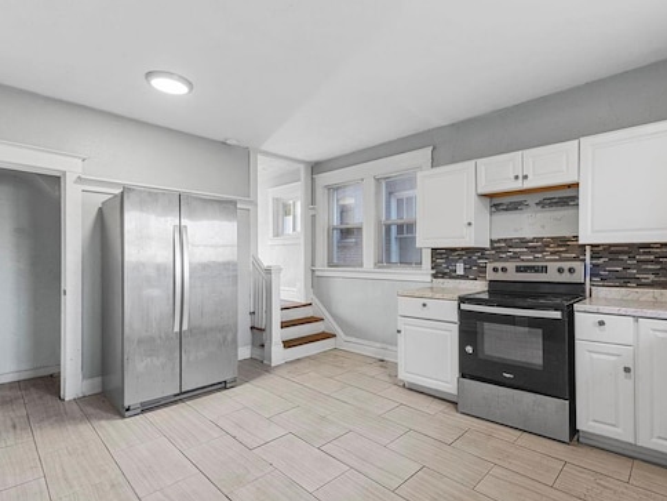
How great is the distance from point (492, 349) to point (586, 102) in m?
2.02

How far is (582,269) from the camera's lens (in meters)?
2.53

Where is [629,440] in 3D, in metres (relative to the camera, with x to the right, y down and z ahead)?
(1.73, 1.11, 1.93)

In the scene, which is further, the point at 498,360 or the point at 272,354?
the point at 272,354

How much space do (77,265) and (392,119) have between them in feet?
10.2

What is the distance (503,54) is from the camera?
7.49 feet

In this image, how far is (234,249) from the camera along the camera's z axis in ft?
11.3

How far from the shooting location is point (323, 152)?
457 cm

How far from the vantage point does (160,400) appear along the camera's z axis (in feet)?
9.99

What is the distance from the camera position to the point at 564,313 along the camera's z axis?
2.14 m

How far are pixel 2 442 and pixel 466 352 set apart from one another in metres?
3.20

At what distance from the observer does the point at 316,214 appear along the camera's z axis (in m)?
5.04

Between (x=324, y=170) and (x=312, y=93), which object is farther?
(x=324, y=170)

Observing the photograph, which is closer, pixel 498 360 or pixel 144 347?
pixel 498 360

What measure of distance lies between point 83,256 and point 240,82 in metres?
2.06

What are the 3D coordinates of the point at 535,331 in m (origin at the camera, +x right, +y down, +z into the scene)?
(1.34, 0.54, 2.26)

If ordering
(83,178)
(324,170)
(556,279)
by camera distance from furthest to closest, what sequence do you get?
(324,170)
(83,178)
(556,279)

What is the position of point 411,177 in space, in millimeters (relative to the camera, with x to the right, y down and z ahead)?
(910, -833, 4068)

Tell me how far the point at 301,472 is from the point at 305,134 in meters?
3.12

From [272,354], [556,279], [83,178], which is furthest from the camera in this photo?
[272,354]

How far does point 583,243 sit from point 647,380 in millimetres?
937

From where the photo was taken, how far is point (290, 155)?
470 cm

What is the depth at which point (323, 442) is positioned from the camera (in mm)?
2346
